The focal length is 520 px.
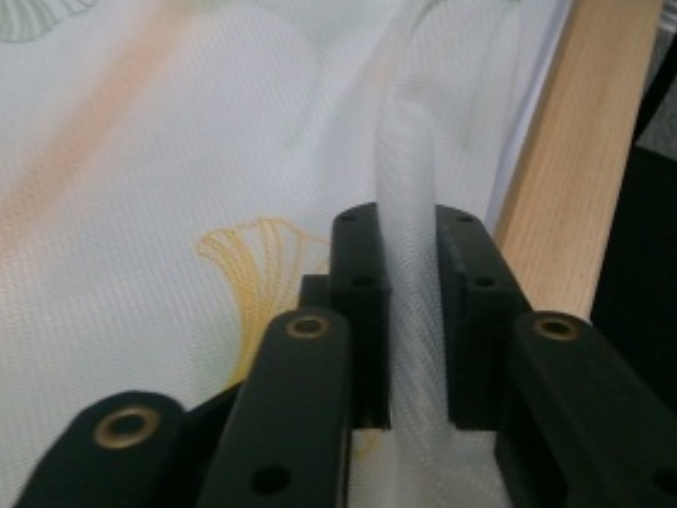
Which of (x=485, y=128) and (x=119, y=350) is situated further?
(x=485, y=128)

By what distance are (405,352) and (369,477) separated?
2.2 centimetres

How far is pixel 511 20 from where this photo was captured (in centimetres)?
14.7

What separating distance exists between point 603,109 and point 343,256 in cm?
12.4

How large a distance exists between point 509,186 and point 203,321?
91 mm

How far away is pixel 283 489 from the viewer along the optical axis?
2.06 inches

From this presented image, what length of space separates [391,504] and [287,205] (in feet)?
0.217

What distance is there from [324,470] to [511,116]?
118 mm

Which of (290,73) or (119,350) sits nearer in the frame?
(119,350)

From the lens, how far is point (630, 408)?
0.058 meters

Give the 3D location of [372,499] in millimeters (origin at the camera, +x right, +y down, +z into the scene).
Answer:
(6, 41, 87)

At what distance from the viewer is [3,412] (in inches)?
3.87

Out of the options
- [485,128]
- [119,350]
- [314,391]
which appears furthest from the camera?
[485,128]

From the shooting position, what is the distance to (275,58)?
13.7 centimetres

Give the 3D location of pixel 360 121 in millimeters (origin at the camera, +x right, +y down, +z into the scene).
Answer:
(6, -33, 131)

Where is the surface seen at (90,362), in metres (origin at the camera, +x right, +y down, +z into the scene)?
(-0.048, 0.021, 0.103)

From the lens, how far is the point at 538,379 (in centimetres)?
6.4

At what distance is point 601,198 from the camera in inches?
6.02

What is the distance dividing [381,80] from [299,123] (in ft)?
0.078

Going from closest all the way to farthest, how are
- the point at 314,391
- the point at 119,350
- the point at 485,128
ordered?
the point at 314,391, the point at 119,350, the point at 485,128

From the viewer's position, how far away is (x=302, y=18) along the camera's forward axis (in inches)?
5.67

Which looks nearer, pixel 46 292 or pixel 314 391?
pixel 314 391

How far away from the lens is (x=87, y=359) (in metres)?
0.103
